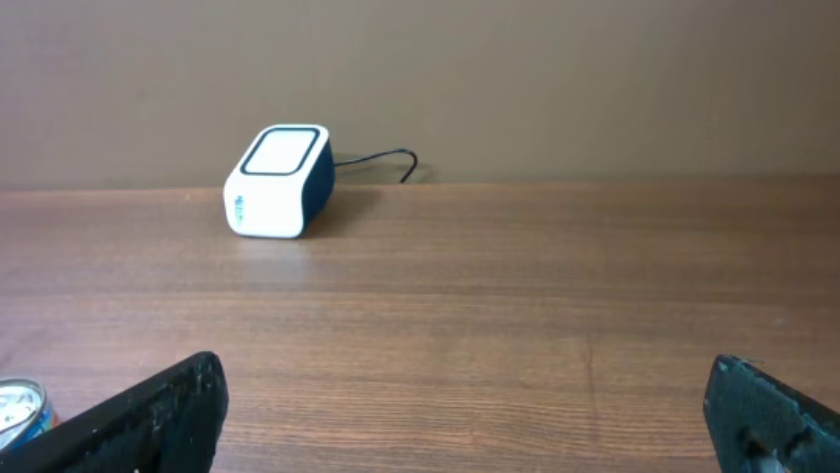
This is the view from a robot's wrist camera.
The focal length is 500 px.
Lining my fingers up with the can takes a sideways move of 26.2 cm to the left.
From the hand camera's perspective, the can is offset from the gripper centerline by 16.7 cm down.
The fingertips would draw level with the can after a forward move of 13.4 cm.
